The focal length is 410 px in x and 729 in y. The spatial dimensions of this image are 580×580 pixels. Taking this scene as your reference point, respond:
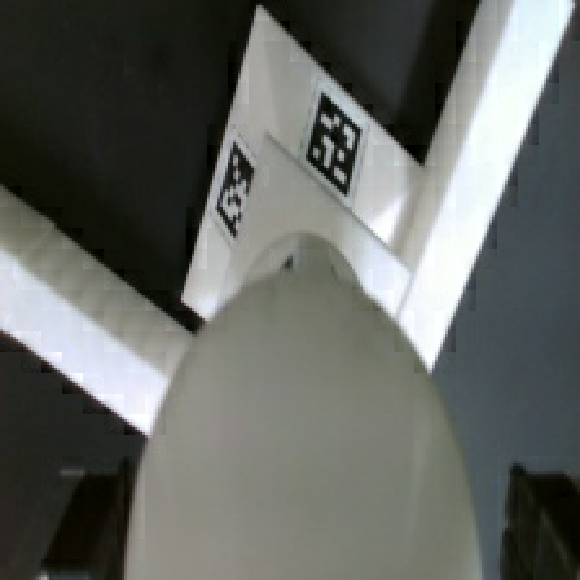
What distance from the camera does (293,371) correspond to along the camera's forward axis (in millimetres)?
69

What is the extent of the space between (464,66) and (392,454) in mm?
143

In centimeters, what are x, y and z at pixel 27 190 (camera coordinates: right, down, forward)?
(-12.7, -2.6, 19.6)

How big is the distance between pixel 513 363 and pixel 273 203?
5.96 inches

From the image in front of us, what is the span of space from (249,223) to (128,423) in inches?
5.02

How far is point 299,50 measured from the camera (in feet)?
0.569

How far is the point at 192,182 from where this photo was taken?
0.640ft

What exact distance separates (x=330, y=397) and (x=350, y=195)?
0.113 m

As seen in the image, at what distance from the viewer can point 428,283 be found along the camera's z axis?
0.172m

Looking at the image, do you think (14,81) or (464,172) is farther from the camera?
(14,81)

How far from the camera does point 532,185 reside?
195 mm

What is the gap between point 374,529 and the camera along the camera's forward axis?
6.4 cm

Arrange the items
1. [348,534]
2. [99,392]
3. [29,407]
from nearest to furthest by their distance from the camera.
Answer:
[348,534], [99,392], [29,407]

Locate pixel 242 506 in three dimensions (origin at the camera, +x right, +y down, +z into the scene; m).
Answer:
(-0.008, 0.020, 0.065)

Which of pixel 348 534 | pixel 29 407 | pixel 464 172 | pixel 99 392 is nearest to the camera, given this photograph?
pixel 348 534

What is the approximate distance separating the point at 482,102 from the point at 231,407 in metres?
0.132

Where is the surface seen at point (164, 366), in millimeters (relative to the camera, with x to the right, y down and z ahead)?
(-58, 21, 184)

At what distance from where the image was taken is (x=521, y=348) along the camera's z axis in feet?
0.698

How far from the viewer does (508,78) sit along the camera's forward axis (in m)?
0.155

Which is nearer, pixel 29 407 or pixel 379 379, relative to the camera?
pixel 379 379

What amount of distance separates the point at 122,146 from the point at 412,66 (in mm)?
135

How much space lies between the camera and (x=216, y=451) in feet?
0.222

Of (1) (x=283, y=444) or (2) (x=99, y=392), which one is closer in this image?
(1) (x=283, y=444)
